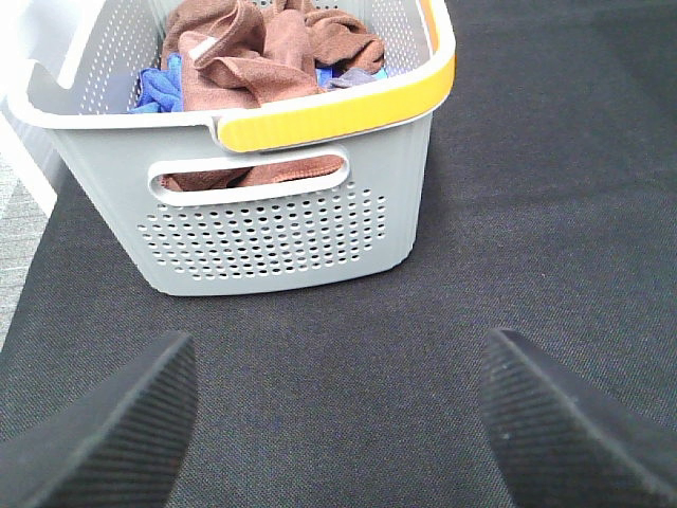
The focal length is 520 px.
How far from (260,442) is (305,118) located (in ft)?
0.707

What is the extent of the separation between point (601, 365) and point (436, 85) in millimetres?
231

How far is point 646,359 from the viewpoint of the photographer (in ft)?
1.207

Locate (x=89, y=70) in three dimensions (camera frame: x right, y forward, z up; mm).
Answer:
(-191, 407, 124)

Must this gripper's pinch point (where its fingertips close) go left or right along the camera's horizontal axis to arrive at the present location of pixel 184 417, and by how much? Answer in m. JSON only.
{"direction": "left", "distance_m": 0.032}

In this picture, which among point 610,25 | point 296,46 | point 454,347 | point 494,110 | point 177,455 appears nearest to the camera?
point 177,455

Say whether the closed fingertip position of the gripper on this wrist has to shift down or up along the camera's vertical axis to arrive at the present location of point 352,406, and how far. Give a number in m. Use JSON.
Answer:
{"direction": "down", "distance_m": 0.089}

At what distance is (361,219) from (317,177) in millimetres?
56

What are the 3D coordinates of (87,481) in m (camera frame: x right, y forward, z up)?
(-0.033, 0.071, -0.034)

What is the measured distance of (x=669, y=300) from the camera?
0.397 meters

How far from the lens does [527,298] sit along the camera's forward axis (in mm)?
406

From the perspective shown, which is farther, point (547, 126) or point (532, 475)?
point (547, 126)

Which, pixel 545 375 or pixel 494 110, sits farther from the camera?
pixel 494 110

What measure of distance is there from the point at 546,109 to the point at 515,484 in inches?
20.41

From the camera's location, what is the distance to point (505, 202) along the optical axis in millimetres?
472

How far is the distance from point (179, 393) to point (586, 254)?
15.70 inches

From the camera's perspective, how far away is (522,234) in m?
0.447

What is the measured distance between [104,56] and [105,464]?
0.436 meters

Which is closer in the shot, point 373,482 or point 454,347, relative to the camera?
point 373,482

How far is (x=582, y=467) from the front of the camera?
7.7cm

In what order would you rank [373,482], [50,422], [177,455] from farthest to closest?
[373,482], [177,455], [50,422]

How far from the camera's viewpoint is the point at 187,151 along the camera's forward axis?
0.295m

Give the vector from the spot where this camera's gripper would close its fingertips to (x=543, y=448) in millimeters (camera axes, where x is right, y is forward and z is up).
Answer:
(36, -30, -6)

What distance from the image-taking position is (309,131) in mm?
279

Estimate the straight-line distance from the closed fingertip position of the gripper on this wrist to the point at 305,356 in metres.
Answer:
0.273

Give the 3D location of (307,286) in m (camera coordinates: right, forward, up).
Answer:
(-0.024, 0.426, -0.045)

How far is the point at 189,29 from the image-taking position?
1.838 ft
